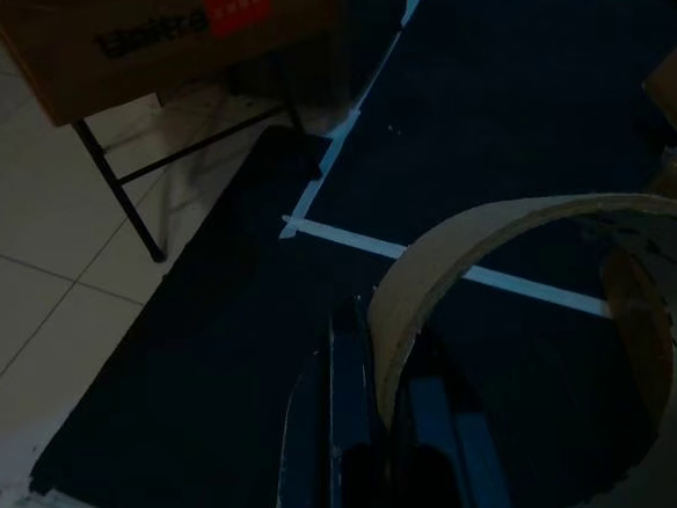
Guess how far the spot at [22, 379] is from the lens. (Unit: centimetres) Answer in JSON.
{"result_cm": 85.5}

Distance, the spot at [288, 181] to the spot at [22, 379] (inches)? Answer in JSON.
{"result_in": 25.4}

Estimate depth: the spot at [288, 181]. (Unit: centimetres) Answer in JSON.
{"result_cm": 109.3}

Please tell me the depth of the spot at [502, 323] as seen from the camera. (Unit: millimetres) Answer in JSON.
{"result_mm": 856}

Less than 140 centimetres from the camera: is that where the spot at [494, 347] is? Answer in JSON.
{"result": true}

